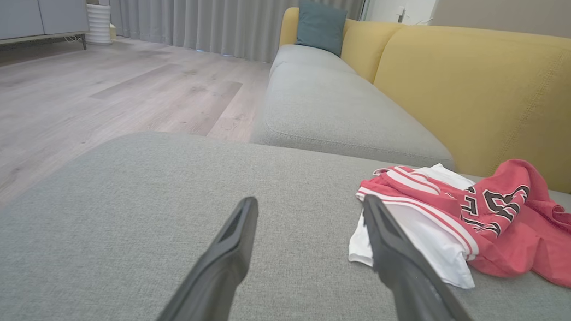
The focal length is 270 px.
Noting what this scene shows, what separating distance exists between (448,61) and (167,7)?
3502 mm

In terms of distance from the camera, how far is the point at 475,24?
123.3 centimetres

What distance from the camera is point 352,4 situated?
332.4 centimetres

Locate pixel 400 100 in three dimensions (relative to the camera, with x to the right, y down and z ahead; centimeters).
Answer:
(52.0, -27.0, 118.4)

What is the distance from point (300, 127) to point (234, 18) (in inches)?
128.65

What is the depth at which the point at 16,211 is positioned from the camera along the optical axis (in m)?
0.280

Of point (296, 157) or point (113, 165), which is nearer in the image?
point (113, 165)

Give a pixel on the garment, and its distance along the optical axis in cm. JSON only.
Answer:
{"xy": [505, 229], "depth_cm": 29.7}

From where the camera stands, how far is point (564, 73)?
52.9cm

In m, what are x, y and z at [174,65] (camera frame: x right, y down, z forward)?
(-1.004, -0.861, 2.582)

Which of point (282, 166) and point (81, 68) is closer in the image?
point (282, 166)

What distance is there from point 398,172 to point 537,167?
1.821 feet

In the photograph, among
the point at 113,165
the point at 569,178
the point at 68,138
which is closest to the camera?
the point at 113,165

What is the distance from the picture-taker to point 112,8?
11.187 feet

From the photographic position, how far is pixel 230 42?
139.15 inches

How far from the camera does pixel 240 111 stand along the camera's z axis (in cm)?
174.5

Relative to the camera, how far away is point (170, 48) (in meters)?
3.368

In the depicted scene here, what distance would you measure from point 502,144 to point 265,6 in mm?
3379
